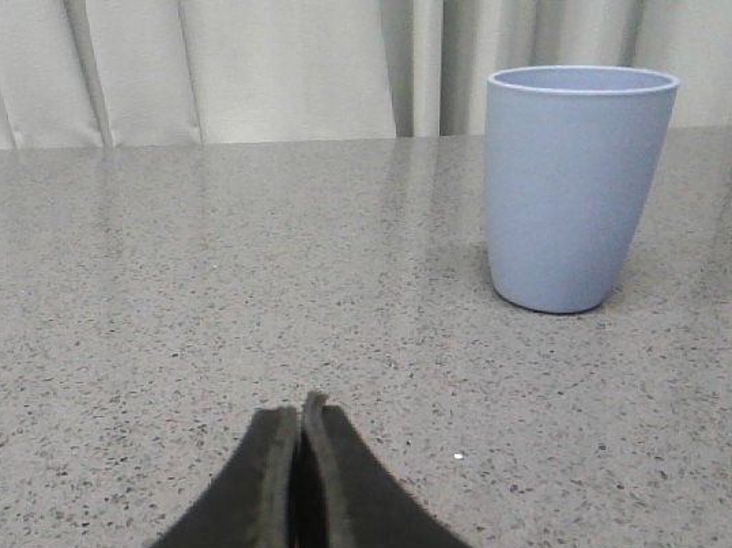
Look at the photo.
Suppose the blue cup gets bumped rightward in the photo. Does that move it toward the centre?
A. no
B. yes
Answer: A.
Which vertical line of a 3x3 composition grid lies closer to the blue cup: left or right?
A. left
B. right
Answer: B.
